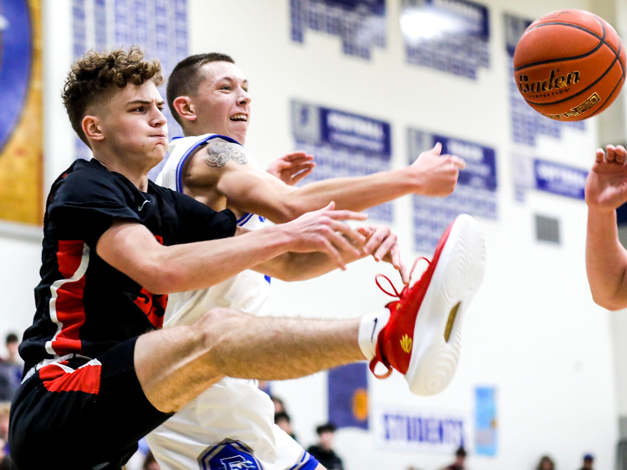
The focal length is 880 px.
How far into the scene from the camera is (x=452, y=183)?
393cm

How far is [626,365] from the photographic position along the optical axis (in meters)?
15.9

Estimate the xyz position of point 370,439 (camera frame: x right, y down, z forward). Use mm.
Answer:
(818, 2915, 12523)

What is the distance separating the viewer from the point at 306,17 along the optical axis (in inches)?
512

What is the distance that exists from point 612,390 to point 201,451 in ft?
44.4

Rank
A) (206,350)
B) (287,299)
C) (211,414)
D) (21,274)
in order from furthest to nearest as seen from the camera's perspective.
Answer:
1. (287,299)
2. (21,274)
3. (211,414)
4. (206,350)

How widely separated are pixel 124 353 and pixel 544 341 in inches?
509

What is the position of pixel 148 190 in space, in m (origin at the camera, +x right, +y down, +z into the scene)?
(-0.69, -0.19, 3.68)

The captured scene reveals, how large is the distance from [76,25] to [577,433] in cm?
1059

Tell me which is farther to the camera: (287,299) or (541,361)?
(541,361)

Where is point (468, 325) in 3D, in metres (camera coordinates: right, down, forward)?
(2.47, 1.44, 14.03)

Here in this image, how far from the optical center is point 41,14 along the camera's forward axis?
1018cm

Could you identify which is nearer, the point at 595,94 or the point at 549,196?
the point at 595,94

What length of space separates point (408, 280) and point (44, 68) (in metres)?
8.09

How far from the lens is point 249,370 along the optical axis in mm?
2985

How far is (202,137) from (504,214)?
36.8 ft

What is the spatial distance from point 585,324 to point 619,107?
403 cm

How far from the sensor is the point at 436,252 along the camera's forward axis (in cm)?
294

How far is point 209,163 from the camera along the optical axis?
14.0ft

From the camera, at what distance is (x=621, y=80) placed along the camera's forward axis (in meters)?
4.51

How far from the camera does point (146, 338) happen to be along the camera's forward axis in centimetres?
315

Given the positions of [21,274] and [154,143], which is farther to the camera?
[21,274]

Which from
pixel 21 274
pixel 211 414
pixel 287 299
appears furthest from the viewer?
pixel 287 299
